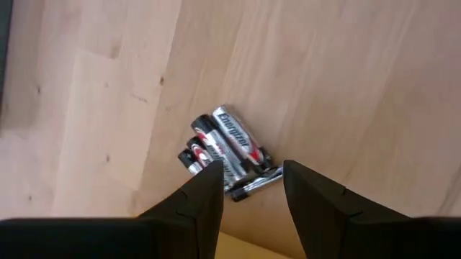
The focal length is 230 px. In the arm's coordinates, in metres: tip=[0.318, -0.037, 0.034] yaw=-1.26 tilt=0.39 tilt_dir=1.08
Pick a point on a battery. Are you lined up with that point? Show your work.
Battery: pixel (243, 143)
Where the gripper would land: (265, 158)
Error right in the image ~ -0.014 m
Error up in the image ~ 0.010 m
Image right, in the arm's axes = (cos(yaw), sin(yaw)) = (cos(-1.26), sin(-1.26)) = (0.306, -0.952)
Image up, in the arm's axes = (-sin(yaw), cos(yaw)) = (0.952, 0.306)
Move = error right * image right + error up * image up = -0.014 * (0.306, -0.952) + 0.010 * (0.952, 0.306) = (0.005, 0.016) m
New position = tip + move = (0.318, -0.037) + (0.005, 0.016) = (0.323, -0.021) m
Length of the move = sqrt(0.005**2 + 0.016**2) = 0.017 m
Lined up (within 0.02 m)? 0.017 < 0.02, so yes
